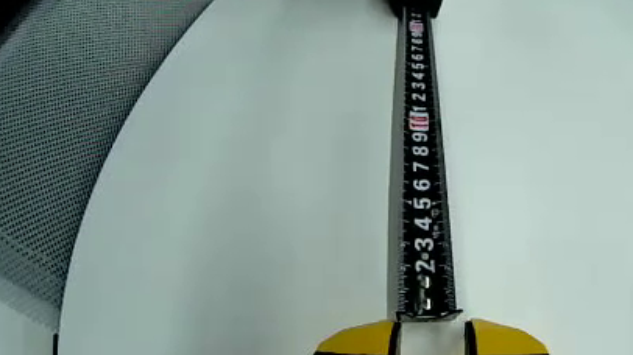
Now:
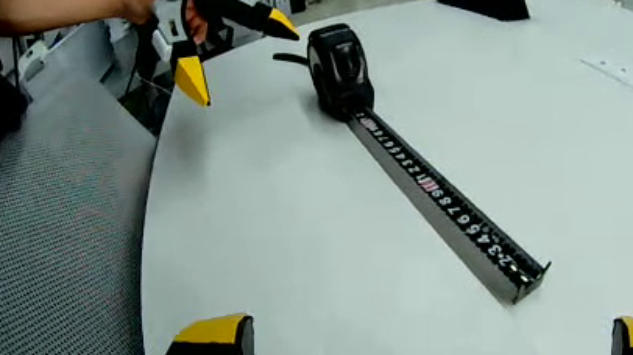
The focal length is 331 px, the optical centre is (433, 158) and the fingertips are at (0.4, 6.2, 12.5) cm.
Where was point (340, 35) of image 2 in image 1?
out of view
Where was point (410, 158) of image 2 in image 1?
[426, 82]
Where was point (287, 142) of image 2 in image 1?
[335, 19]
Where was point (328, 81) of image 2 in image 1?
out of view
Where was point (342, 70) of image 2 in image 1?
out of view
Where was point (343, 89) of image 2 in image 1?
out of view
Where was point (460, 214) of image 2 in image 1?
[422, 175]
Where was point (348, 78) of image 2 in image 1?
out of view
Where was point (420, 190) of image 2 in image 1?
[403, 123]
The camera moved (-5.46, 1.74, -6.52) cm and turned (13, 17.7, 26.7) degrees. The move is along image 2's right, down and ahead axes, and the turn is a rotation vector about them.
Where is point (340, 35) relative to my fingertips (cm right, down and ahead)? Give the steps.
In image 1: out of view, so can't triangulate
Depth by eye: about 29.2 cm
Right of the camera: about -8.9 cm
Down from the camera: about -11.8 cm
Offset = (right, down, depth) - fingertips = (-8.9, -11.8, 29.2) - (0.4, 6.2, 12.5) = (-9.3, -18.0, 16.7) cm
Between the fingers? no
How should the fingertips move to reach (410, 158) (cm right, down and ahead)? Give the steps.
In image 1: (426, 82)
Lens distortion: small
Corrected for the turn = (426, 82) rotated by (-13, -17.7, -26.7) degrees = (306, 190)
Shift in x = 306 - 410 = -104 px
Pixels from centre = 306 - 433 = -127 px
Depth = (focal length * move right - pixels from centre * move ahead) / shift = (331 * (-5.46) - (-127) * (-6.52)) / (-104) = (-1807.26 - 828.04) / (-104) = -2635.3 / (-104) = 25.3 cm
Right of the camera = (x - centre x) * depth / focal length = (410 - 433) * 25.3 / 331 = -1.8 cm
Down from the camera = (y - centre y) * depth / focal length = (158 - 158) * 25.3 / 331 = 0.0 cm
Offset = (right, down, depth) - fingertips = (-1.8, 0.0, 25.3) - (0.4, 6.2, 12.5) = (-2.2, -6.2, 12.8) cm
Between the fingers? no
